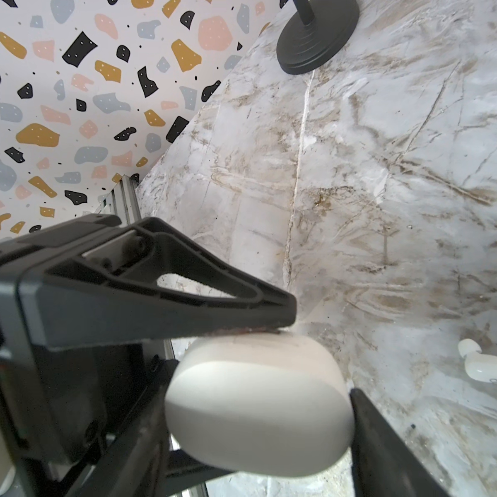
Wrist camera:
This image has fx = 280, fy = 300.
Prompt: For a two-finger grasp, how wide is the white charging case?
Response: 0.056 m

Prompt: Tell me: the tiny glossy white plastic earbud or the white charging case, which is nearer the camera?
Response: the white charging case

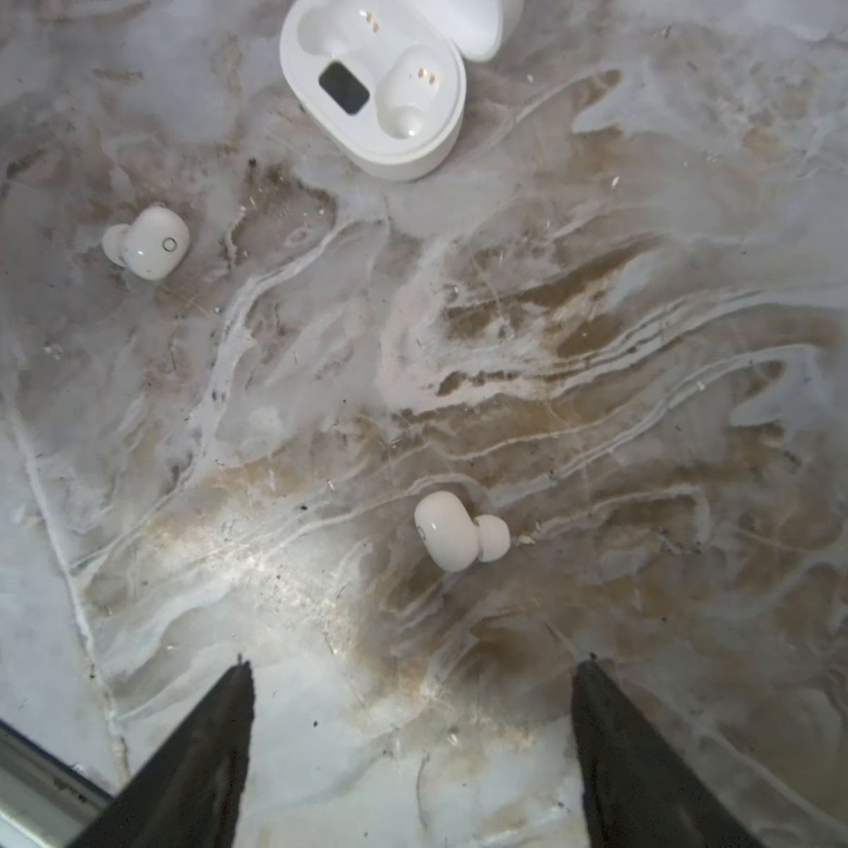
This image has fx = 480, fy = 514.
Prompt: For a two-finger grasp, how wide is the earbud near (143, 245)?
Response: 0.022 m

